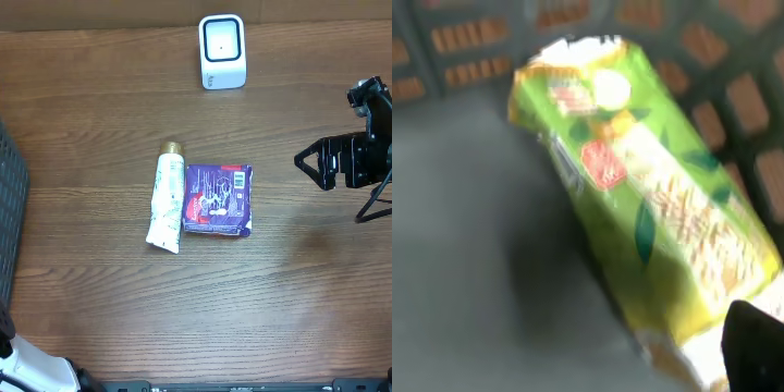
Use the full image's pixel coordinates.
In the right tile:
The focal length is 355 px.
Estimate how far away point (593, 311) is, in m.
0.169
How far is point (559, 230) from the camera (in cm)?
17.2
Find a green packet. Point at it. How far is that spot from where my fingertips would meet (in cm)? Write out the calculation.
Where the fingertips would meet: pixel (541, 322), depth ≈ 9.5 cm
Green packet: pixel (653, 207), depth ≈ 12.9 cm
Forward = object depth − fingertip depth = 12.9 − 9.5 = 3.4 cm
Right of the fingertips ≈ 4.0 cm
Down from the fingertips ≈ -3.0 cm
Distance = √(forward² + right² + down²) = √(3.4² + 4.0² + (-3.0)²) = 6.0 cm
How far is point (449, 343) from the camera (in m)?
0.161
